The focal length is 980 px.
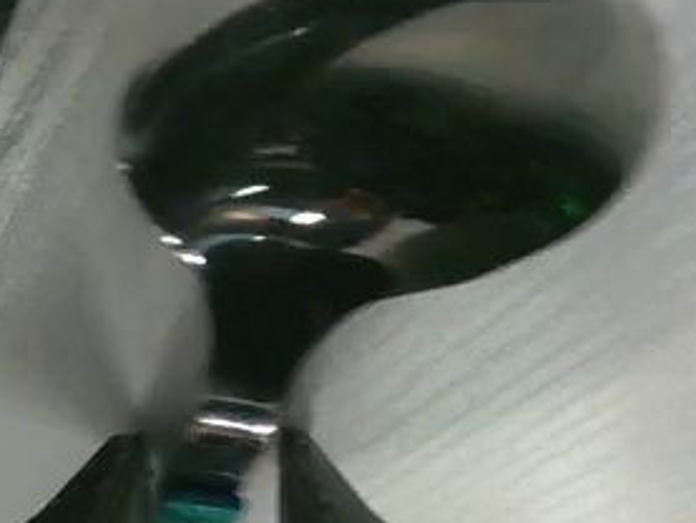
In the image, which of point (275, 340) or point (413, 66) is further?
point (275, 340)

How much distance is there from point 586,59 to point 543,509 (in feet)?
0.29

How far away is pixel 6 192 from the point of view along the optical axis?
10.1cm

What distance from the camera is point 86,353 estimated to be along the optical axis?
125mm

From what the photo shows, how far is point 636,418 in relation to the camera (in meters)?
0.14

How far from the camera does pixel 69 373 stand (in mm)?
129

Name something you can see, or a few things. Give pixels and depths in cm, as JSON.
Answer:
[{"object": "spoon", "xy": [390, 104], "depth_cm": 9.2}]

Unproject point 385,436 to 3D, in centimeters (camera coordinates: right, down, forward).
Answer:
(0.5, 2.5, 14.1)

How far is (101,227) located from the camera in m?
0.10

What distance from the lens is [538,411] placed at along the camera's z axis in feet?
0.45

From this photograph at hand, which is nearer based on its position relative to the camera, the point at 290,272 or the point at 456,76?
the point at 456,76

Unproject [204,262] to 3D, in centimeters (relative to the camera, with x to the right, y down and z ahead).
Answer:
(-1.6, 0.0, 10.9)

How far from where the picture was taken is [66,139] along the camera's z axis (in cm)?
9.6

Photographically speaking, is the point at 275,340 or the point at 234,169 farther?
the point at 275,340

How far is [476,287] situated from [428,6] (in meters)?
0.04

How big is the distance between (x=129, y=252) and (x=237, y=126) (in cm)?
2.4

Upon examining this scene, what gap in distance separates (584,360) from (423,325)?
0.070 feet

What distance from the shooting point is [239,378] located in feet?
0.42
